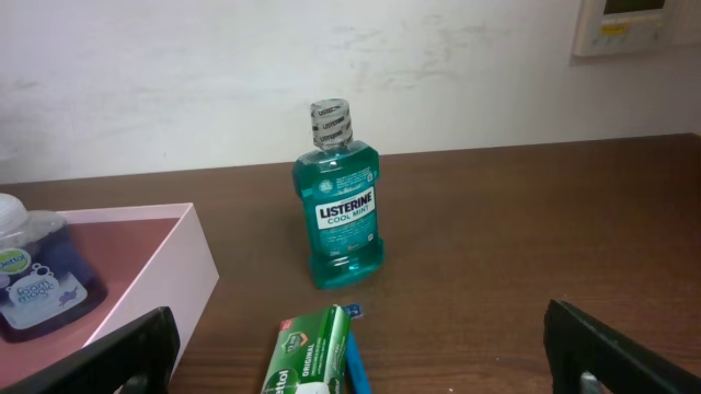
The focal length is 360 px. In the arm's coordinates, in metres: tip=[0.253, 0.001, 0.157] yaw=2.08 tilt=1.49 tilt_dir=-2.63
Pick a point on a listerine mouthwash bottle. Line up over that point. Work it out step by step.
Listerine mouthwash bottle: pixel (336, 170)
Going straight down, the gripper lands: below the picture
Gap right in the picture ≈ -0.013 m
Gap up in the picture ≈ 0.197 m
Picture right, in the arm's axes = (cos(yaw), sin(yaw)) = (cos(2.08), sin(2.08)) = (-0.487, 0.873)
Picture up, in the arm's axes = (-sin(yaw), cos(yaw)) = (-0.873, -0.487)
Move = gap right * picture right + gap up * picture up = -0.013 * (-0.487, 0.873) + 0.197 * (-0.873, -0.487) = (-0.166, -0.107) m
Goal = tip + move = (0.253, 0.001) + (-0.166, -0.107) = (0.087, -0.106) m
Distance to move = sqrt((-0.166)^2 + (-0.107)^2) = 0.197 m
Lined up before the move (within 0.02 m)? 0.197 >= 0.02, so no
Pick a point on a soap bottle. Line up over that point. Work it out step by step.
Soap bottle: pixel (52, 288)
Going straight down, the gripper lands: below the picture
Gap right in the picture ≈ -0.274 m
Gap up in the picture ≈ 0.166 m
Picture right, in the arm's axes = (cos(yaw), sin(yaw)) = (cos(2.08), sin(2.08)) = (-0.487, 0.873)
Picture up, in the arm's axes = (-sin(yaw), cos(yaw)) = (-0.873, -0.487)
Move = gap right * picture right + gap up * picture up = -0.274 * (-0.487, 0.873) + 0.166 * (-0.873, -0.487) = (-0.011, -0.320) m
Goal = tip + move = (0.253, 0.001) + (-0.011, -0.320) = (0.242, -0.319) m
Distance to move = sqrt((-0.011)^2 + (-0.320)^2) = 0.320 m
Lined up before the move (within 0.02 m)? 0.320 >= 0.02, so no
